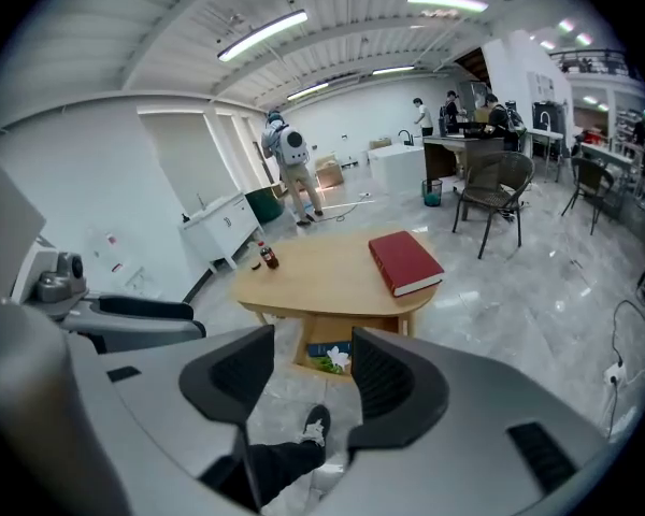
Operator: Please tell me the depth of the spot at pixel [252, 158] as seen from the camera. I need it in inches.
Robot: It's 140.6 inches away.
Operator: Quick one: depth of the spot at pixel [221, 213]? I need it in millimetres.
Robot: 1821 millimetres, roughly.
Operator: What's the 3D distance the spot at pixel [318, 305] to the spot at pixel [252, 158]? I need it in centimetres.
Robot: Best guess: 445.2 centimetres.
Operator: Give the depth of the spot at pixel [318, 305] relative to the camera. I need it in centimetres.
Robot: I'd say 57.0 centimetres.
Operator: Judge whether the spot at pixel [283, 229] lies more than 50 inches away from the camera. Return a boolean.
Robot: True
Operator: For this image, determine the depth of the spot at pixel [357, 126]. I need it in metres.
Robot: Its depth is about 4.199 metres.
